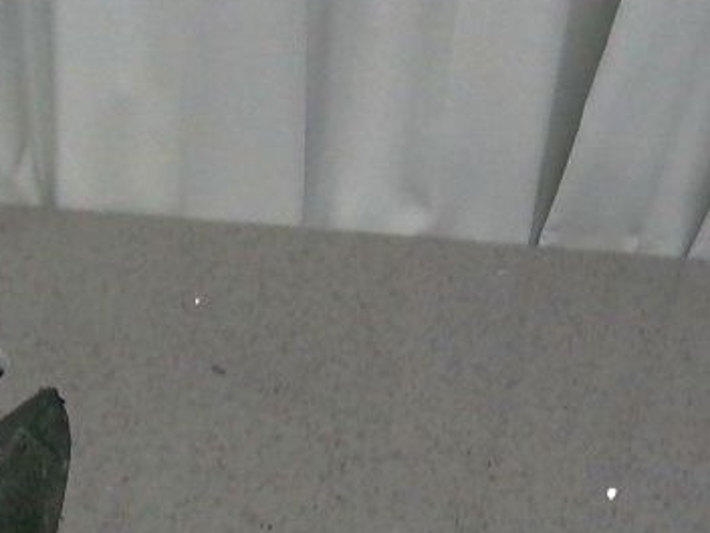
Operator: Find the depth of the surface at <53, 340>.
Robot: about 53.2 centimetres
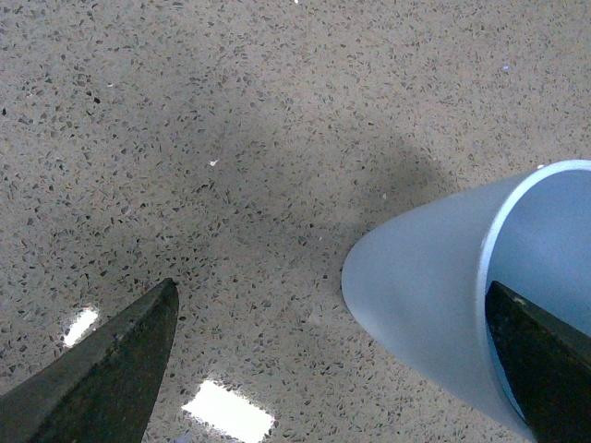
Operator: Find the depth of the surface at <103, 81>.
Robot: about 16.0 centimetres
